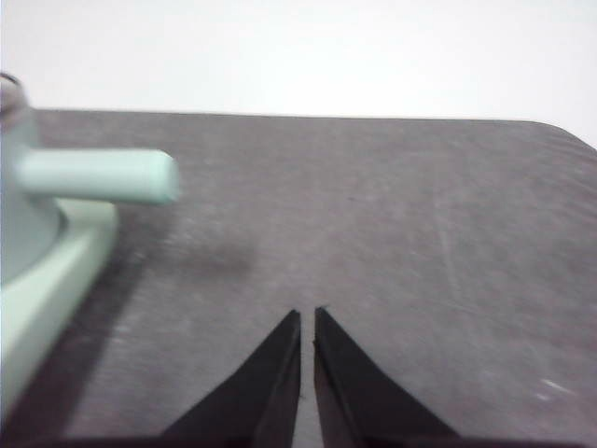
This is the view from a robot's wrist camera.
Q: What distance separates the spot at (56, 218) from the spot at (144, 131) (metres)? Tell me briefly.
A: The direct distance between the spot at (56, 218) and the spot at (144, 131) works out to 0.370m.
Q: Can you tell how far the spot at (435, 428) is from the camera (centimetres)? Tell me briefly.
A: The estimated depth of the spot at (435, 428) from the camera is 6.8cm.
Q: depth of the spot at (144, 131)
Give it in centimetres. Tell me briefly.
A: Along the camera's viewing axis, the spot at (144, 131) is 61.1cm out.
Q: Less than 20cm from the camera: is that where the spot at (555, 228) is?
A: No
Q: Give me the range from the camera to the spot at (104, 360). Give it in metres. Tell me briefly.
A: The depth of the spot at (104, 360) is 0.264m.
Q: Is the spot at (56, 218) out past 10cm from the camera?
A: Yes
